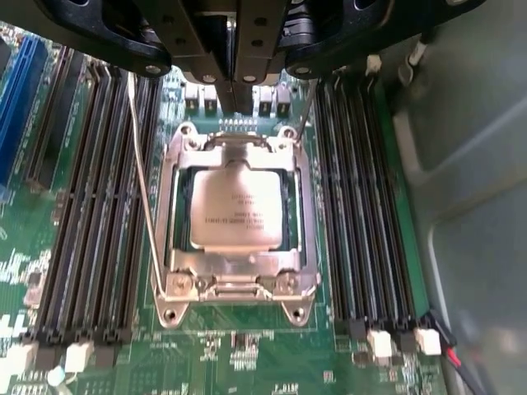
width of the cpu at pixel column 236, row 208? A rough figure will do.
Approximately 4 cm
